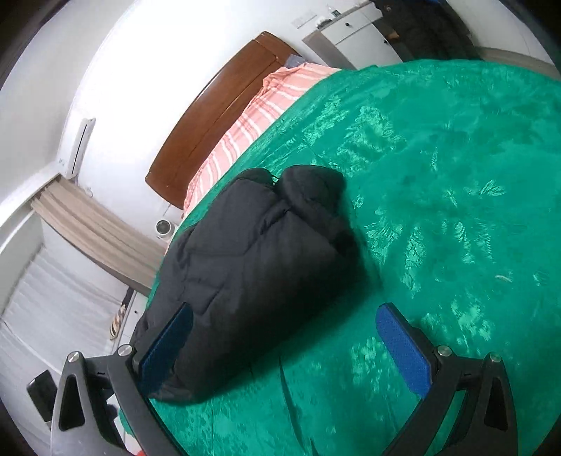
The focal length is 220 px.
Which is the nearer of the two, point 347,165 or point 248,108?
point 347,165

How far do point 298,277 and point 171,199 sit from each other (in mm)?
2227

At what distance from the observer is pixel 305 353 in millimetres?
186

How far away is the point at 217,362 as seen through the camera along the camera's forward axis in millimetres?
175

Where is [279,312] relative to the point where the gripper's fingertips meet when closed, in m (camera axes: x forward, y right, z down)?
(0.029, -0.004, 0.017)

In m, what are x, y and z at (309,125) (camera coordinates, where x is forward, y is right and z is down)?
(0.496, 0.065, -0.296)

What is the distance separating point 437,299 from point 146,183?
2.465 m

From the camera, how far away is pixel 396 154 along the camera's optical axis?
0.216m

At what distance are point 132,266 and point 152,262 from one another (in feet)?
0.902

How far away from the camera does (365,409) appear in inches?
4.56

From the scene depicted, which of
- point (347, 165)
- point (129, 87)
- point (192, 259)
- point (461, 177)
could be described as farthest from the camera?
point (129, 87)

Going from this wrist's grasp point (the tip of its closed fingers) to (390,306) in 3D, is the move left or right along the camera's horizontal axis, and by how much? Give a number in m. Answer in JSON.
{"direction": "right", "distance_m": 0.055}

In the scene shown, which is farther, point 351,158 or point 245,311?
point 351,158

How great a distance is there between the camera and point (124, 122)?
1473 mm

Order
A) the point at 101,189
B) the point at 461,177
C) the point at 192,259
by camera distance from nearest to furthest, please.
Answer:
1. the point at 461,177
2. the point at 192,259
3. the point at 101,189

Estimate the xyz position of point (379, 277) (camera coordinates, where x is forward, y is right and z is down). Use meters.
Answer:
(0.168, 0.081, 0.031)

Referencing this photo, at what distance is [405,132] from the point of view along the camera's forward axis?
21.8 centimetres

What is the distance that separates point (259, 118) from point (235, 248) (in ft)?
4.522

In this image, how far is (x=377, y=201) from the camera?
0.681ft

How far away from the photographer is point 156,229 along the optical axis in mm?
2132

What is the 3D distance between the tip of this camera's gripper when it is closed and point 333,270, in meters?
0.042

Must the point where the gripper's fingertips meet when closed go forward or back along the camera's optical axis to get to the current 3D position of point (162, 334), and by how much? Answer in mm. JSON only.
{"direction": "back", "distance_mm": 51}

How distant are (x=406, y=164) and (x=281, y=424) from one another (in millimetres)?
298

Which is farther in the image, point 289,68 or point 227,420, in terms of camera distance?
point 289,68

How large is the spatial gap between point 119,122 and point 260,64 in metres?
1.499

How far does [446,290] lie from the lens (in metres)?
0.119

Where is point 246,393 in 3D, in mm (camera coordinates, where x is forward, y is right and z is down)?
(208, -45, 180)
